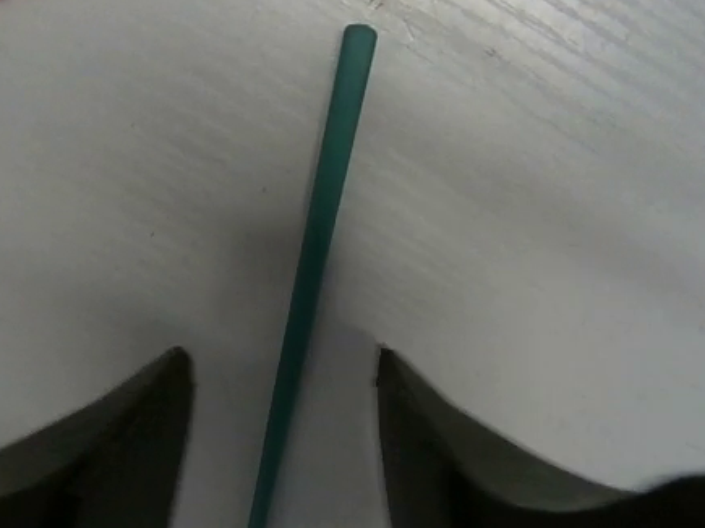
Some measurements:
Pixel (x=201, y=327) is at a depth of 15.3 centimeters.
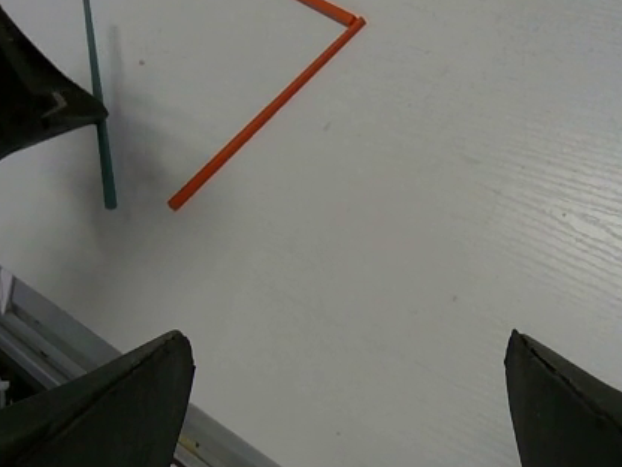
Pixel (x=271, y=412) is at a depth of 35.7 centimeters.
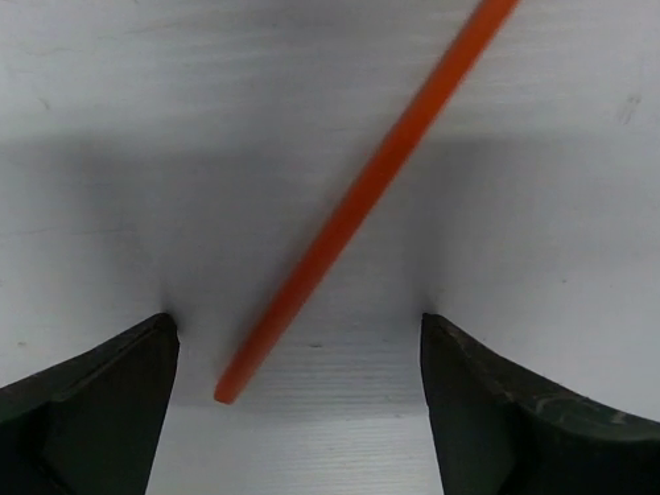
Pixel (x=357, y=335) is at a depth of 15.4 centimeters.
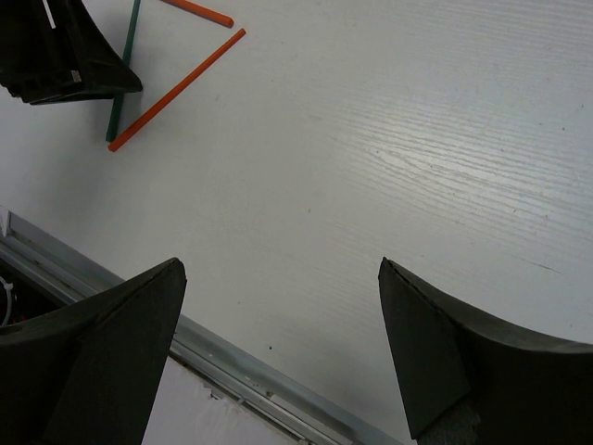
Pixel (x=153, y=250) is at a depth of 36.0 centimeters.
